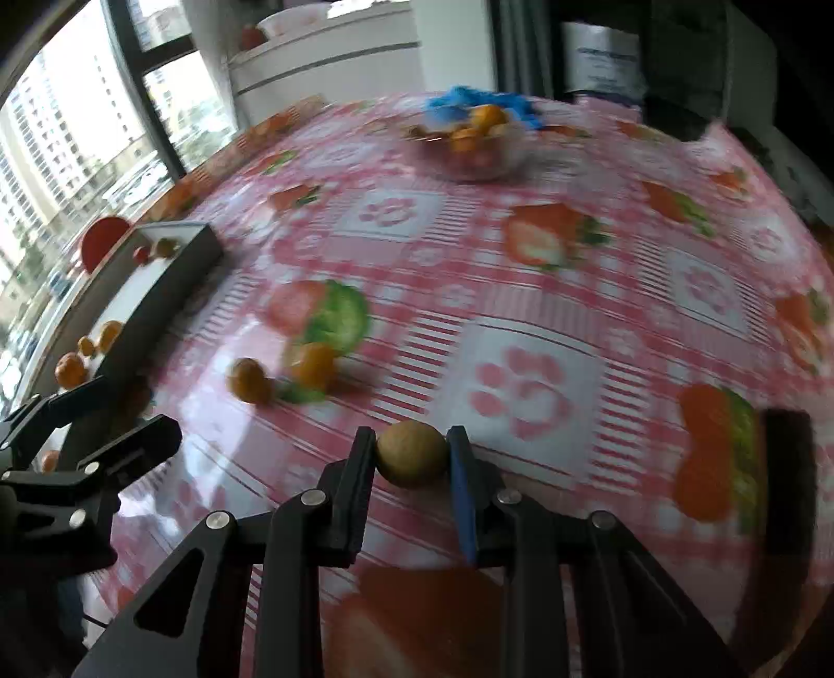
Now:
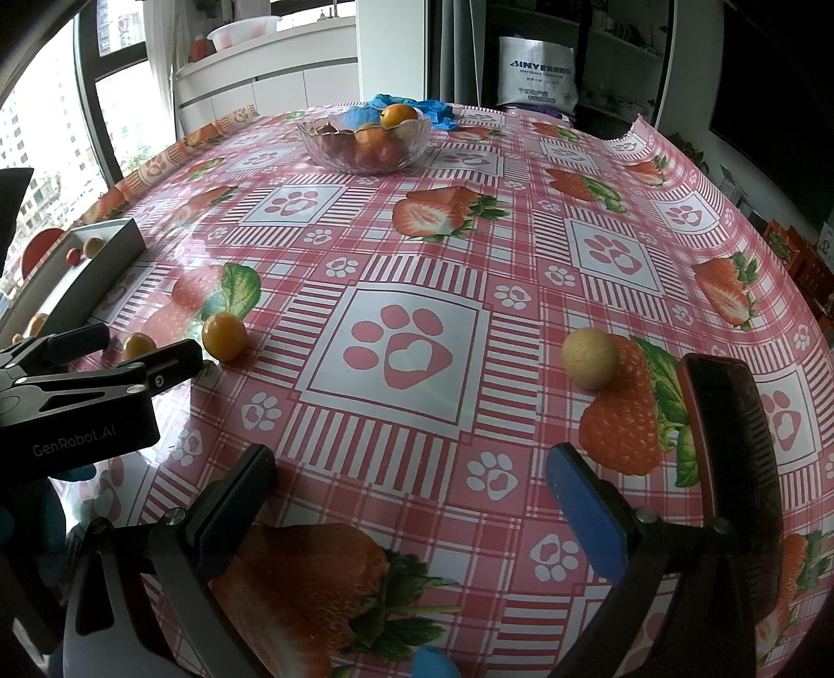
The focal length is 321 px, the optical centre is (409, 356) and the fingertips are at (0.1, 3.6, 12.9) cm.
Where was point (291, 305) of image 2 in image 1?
[407, 338]
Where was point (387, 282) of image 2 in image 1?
[507, 319]
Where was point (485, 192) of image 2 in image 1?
[585, 210]
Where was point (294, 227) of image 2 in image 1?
[396, 242]
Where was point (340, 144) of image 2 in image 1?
[436, 149]
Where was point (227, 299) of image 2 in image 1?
[333, 323]
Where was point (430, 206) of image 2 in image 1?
[537, 227]
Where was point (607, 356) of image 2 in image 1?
[703, 409]
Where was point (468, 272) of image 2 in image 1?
[582, 311]
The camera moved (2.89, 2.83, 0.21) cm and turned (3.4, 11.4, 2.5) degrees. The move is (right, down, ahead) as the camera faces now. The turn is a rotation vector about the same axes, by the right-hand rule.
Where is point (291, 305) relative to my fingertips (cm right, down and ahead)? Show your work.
Match in image 1: (407, 338)
Lens distortion: too large to triangulate
Estimated depth ≈ 16.0 cm
Right of the camera ≈ -6.2 cm
Down from the camera ≈ -2.7 cm
Offset = (right, down, depth) - fingertips = (-6.2, -2.7, 16.0) - (0.1, 3.6, 12.9) = (-6.3, -6.3, 3.1) cm
Is that point where the fingertips would close? no
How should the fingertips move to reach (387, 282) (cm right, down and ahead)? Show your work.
Match in image 1: (507, 319)
Lens distortion: small
Corrected for the turn = (507, 319) rotated by (-3.4, -11.4, -2.5) degrees = (439, 337)
Shift in y = 337 - 282 = 55 px
Pixels from centre = 337 - 356 = -19 px
Depth = (focal length * move down - pixels from centre * move ahead) / shift = (321 * 2.83 - (-19) * 0.21) / 55 = (908.43 - (-3.99)) / 55 = 912.42 / 55 = 16.6 cm
Right of the camera = (x - centre x) * depth / focal length = (387 - 409) * 16.6 / 321 = -1.1 cm
Down from the camera = (y - centre y) * depth / focal length = (282 - 356) * 16.6 / 321 = -3.8 cm
Offset = (right, down, depth) - fingertips = (-1.1, -3.8, 16.6) - (0.1, 3.6, 12.9) = (-1.2, -7.4, 3.7) cm
Is that point where the fingertips would close? no
